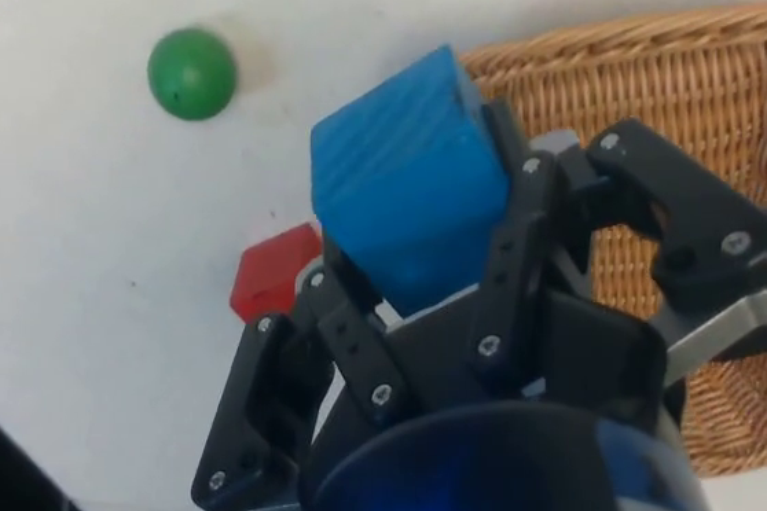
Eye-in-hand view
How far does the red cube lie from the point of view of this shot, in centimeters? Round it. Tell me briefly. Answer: From the lens, the red cube is about 48 cm away.
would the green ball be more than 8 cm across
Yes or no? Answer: No
